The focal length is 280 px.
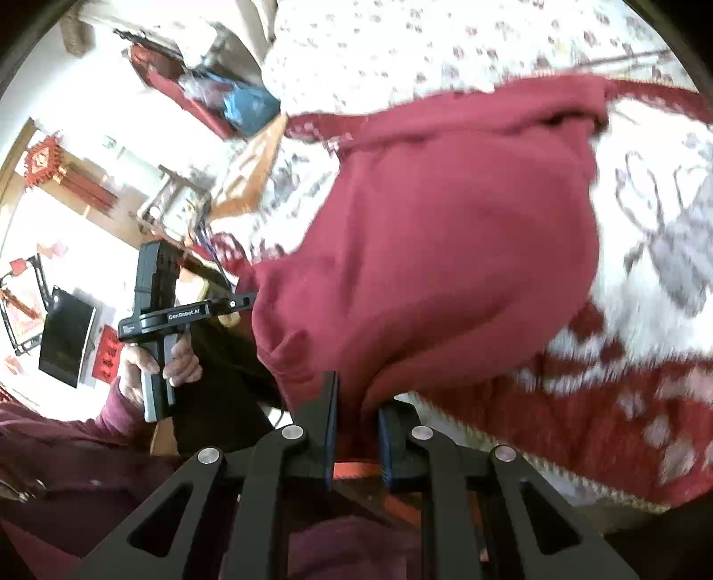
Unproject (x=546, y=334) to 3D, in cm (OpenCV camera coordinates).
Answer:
(10.3, 1.4, 11.8)

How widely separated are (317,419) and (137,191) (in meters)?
2.144

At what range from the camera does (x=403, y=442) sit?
7.9 cm

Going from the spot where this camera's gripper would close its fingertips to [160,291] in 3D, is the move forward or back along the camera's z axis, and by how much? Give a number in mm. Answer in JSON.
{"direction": "forward", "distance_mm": 120}

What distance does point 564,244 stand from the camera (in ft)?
0.405

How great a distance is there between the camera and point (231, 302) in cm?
29.0

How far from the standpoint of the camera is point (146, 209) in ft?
3.986

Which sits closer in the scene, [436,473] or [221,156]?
[436,473]

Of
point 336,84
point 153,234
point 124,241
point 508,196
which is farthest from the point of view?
point 124,241

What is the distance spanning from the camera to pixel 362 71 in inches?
18.79

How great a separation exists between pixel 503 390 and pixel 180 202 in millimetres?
1719

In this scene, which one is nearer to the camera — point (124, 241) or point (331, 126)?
point (331, 126)

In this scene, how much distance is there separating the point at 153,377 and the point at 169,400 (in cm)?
3.5

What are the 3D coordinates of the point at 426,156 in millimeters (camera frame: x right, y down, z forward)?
(78, -158, 248)

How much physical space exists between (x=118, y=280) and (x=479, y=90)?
2.240 m

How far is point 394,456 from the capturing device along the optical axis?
0.074 meters

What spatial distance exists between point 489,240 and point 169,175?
1.750 meters

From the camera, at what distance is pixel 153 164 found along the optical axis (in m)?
1.233

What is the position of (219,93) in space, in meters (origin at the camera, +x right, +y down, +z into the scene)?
(-0.536, -0.865, 0.754)

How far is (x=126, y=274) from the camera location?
1489mm

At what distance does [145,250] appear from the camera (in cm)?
23.4

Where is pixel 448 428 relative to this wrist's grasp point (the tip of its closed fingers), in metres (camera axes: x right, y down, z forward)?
(0.058, 0.038, 0.019)

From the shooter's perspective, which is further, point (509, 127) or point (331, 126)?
point (331, 126)

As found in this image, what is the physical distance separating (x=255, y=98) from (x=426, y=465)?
4.274 feet

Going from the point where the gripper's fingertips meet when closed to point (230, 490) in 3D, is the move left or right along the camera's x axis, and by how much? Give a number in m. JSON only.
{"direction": "left", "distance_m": 0.037}

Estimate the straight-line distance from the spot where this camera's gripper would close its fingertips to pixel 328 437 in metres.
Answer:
0.049

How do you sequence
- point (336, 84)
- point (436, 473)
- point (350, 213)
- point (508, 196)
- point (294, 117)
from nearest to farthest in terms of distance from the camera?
point (436, 473) → point (508, 196) → point (350, 213) → point (336, 84) → point (294, 117)
